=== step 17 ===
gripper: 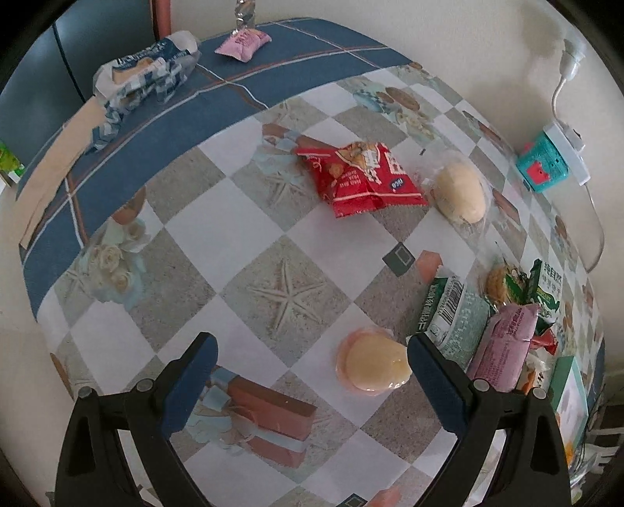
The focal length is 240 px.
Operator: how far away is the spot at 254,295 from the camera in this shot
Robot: 151 mm.
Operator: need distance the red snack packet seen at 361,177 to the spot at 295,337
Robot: 109 mm.
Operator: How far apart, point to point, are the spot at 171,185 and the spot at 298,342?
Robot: 155 mm.
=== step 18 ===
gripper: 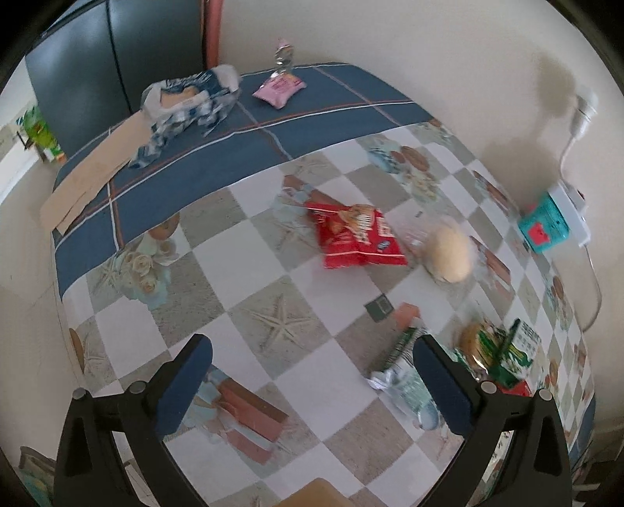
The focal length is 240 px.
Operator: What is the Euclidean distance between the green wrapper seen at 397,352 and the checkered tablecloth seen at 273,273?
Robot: 125 mm.
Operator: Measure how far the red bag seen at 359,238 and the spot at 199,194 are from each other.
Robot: 168 mm.
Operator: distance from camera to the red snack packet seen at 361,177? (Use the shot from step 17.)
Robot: 139 mm.
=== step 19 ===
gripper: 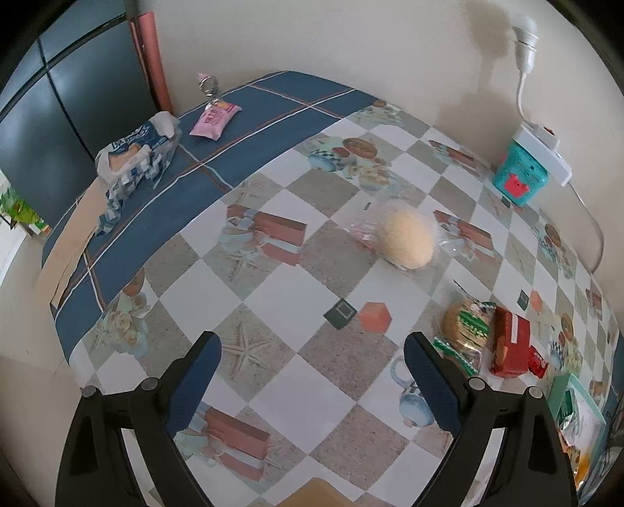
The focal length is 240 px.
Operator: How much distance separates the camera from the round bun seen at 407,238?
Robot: 201 mm.
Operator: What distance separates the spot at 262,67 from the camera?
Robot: 498 mm.
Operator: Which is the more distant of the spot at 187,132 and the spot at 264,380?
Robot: The spot at 187,132.
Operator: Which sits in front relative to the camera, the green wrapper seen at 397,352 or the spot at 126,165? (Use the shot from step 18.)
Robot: The green wrapper seen at 397,352.
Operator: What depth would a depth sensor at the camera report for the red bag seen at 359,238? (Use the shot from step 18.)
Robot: 185 mm.
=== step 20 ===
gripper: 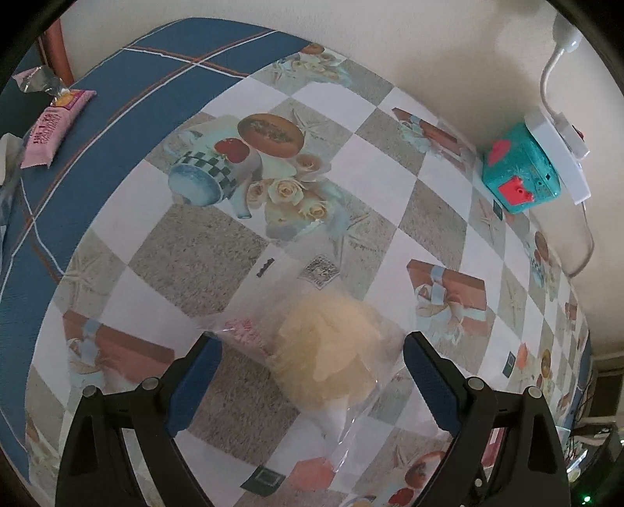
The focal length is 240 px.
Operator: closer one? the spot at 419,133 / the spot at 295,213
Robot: The spot at 295,213.
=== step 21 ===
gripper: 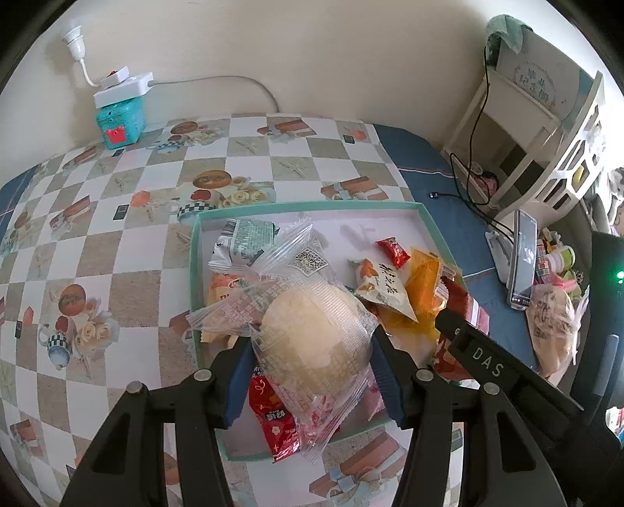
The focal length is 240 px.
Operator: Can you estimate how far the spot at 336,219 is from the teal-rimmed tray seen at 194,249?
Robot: 170 mm.
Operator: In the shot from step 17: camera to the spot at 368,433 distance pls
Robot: 136 mm.
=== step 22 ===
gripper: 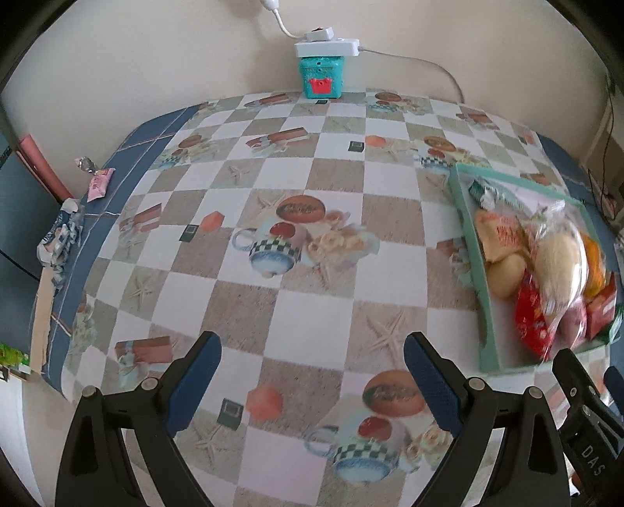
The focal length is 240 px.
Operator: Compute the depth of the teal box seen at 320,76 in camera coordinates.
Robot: 335 mm.
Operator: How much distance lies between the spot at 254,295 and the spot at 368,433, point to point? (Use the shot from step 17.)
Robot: 126 mm.
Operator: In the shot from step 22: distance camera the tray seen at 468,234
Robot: 201 mm.
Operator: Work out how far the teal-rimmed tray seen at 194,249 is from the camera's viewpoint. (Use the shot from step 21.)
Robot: 210 mm.
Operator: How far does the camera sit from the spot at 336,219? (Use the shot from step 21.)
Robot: 292 mm.
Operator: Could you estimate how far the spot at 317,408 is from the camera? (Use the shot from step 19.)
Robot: 172 mm.
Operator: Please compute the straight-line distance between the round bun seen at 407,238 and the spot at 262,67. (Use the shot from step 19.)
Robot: 665 mm.
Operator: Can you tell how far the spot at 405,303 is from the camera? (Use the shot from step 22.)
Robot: 195 mm.
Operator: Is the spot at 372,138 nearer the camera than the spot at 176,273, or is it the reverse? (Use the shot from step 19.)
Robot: The spot at 176,273.
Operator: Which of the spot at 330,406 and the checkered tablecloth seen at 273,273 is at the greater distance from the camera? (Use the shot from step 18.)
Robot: The checkered tablecloth seen at 273,273.
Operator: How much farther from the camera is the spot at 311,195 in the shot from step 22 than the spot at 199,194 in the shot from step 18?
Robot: 38 mm.
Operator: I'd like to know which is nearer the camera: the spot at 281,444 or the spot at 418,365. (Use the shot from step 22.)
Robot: The spot at 418,365.
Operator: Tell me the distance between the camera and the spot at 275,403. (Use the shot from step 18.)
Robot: 165 mm.
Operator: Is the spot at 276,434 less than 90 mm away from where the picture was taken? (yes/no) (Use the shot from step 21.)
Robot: No.
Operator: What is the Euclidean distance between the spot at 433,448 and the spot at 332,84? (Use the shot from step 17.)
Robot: 390 mm.
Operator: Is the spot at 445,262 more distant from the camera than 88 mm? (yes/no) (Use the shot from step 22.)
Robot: Yes.
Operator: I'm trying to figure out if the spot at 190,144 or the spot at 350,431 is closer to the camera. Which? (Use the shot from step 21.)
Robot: The spot at 350,431.
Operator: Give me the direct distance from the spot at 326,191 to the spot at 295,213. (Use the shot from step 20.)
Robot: 28 mm.
